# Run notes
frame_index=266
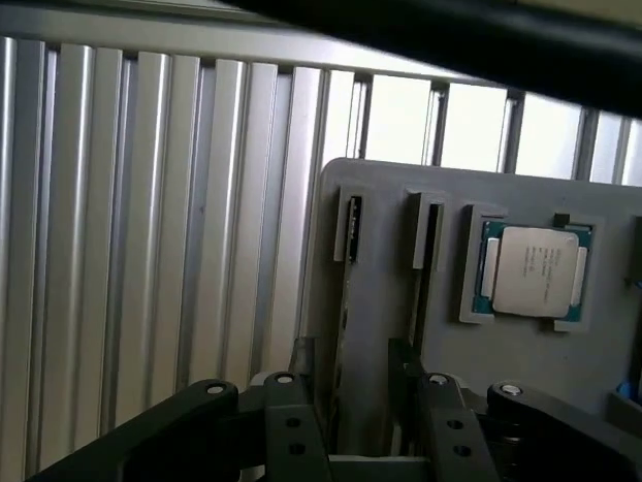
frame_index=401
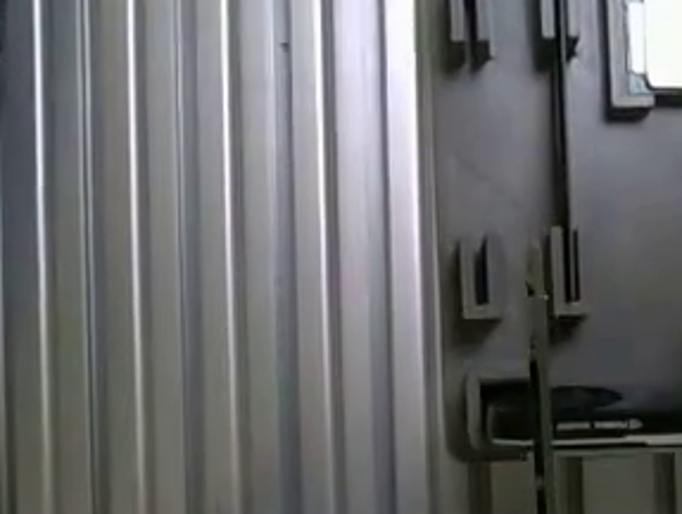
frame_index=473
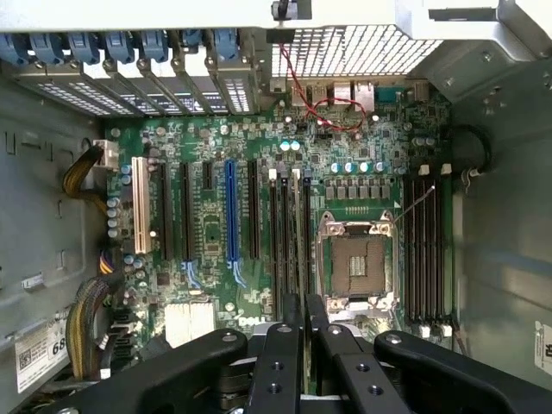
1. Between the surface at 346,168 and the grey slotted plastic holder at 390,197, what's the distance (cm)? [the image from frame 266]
2.7 cm.
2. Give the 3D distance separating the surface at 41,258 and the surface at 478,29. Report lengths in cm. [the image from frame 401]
20.8 cm.
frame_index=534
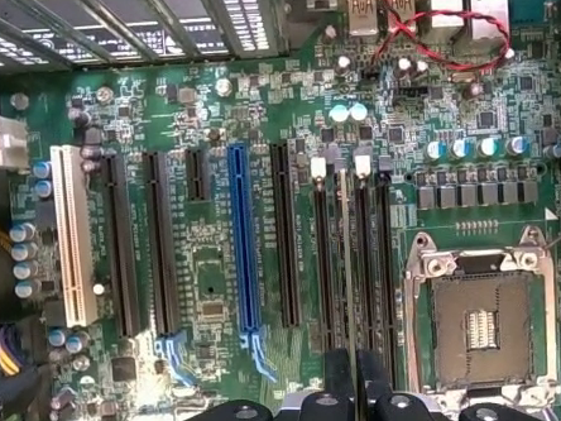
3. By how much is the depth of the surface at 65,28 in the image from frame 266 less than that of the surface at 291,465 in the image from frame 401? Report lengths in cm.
19.1 cm.
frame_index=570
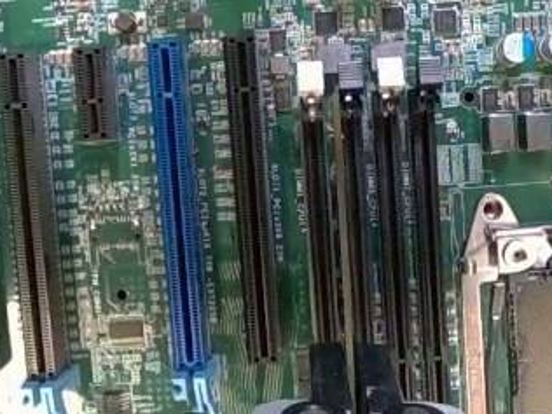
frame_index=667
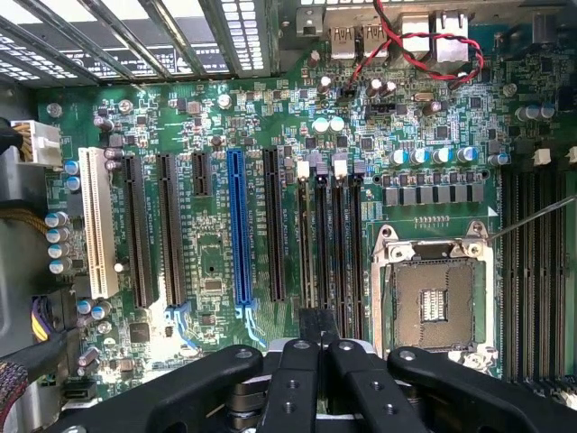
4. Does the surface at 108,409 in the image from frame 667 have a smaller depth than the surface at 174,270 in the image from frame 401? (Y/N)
Y.
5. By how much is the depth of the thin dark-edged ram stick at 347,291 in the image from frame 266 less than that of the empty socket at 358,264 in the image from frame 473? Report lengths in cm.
12.6 cm.
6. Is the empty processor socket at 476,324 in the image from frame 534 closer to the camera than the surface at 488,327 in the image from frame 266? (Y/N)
N.
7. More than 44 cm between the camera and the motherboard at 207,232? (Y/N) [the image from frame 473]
N.
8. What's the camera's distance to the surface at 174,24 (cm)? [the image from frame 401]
42.7 cm.
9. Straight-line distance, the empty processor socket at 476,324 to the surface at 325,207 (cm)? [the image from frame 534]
9.8 cm.
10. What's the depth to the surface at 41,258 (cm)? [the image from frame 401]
42.3 cm.
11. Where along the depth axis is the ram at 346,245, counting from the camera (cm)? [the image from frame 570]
19.5 cm.
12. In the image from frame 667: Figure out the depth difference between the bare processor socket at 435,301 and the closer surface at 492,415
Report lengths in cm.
13.9 cm.
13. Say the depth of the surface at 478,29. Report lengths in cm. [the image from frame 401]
37.7 cm.
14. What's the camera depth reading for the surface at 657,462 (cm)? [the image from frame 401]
38.0 cm.
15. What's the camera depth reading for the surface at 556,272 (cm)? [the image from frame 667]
21.9 cm.
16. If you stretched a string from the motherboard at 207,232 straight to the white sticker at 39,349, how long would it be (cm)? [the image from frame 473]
15.3 cm.
